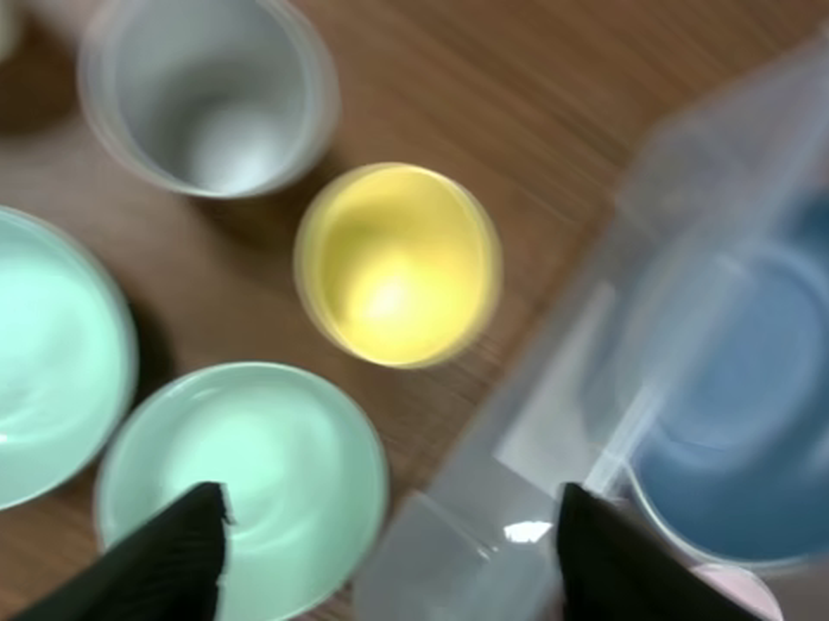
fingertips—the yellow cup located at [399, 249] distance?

8.0 in

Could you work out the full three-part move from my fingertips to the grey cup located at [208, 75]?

3.4 in to the left, 2.2 in up and 8.3 in forward

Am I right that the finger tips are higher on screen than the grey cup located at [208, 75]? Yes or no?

no

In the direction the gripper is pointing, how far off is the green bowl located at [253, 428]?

6.2 in

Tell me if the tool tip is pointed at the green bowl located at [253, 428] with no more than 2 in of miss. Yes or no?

no

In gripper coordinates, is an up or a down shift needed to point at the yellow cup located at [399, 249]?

down

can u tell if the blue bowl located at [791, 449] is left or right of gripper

right

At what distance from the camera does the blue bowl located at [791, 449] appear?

13.7 in

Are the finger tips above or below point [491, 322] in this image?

below

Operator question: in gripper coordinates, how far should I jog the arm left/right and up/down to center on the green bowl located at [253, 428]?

2.8 in to the left and 4.2 in down

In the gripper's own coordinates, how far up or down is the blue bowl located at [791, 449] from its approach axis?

6.2 in down

